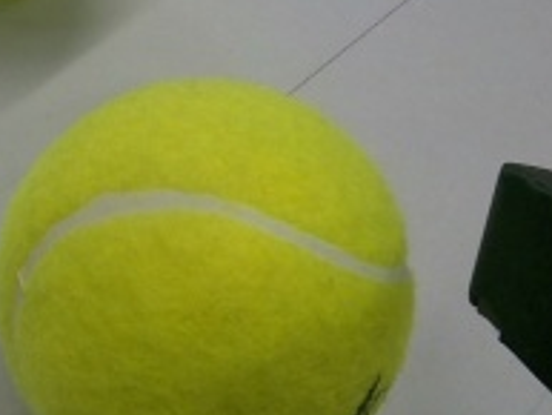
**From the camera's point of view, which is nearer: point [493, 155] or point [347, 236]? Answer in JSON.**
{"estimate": "point [347, 236]"}

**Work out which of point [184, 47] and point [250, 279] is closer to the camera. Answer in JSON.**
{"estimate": "point [250, 279]"}

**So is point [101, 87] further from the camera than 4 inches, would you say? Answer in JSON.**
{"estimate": true}

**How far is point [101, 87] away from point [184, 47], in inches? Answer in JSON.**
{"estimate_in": 1}

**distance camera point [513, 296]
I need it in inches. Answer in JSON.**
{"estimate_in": 4}

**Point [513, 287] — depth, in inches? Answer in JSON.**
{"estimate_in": 4}

